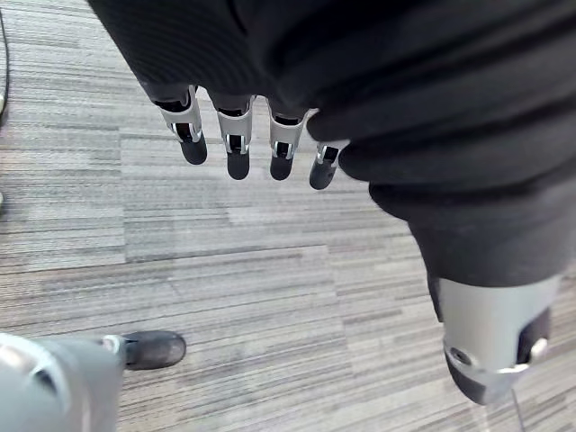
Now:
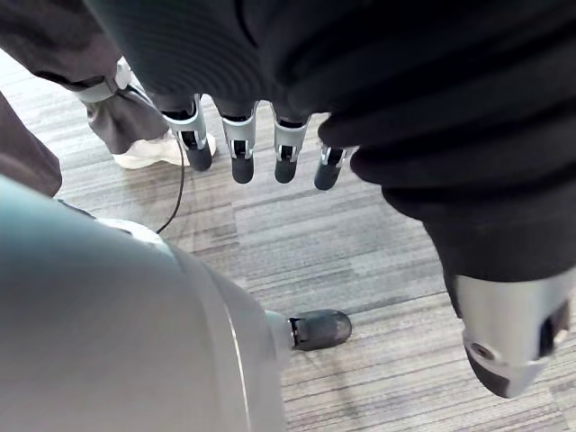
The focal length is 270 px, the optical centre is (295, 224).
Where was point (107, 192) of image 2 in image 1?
out of view
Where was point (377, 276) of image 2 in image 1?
[247, 227]
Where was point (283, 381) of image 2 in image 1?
[143, 299]
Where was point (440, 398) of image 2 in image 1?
[270, 320]
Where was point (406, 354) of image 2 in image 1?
[254, 288]
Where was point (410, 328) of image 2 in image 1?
[262, 269]
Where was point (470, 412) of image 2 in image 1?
[287, 331]
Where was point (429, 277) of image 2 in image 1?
[287, 235]
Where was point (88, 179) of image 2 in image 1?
out of view
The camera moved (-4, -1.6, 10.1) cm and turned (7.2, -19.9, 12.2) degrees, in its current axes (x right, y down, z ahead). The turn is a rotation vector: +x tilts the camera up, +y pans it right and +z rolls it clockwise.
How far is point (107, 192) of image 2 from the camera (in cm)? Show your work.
Match in image 1: out of view, so can't triangulate
Depth by eye: about 68.2 cm
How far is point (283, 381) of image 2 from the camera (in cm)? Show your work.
Match in image 1: (143, 299)
Lens distortion: small
Without the rotation = (143, 299) rotated by (-7.2, 19.9, -12.2) degrees = (266, 346)
Parallax in y = 346 - 381 = -35 px
Pixels from centre = 346 - 224 = 122 px
Depth = (focal length * move down - pixels from centre * move ahead) / parallax = (270 * (-1.6) - 122 * 10.1) / (-35) = (-432 - 1232.2) / (-35) = -1664.2 / (-35) = 47.5 cm
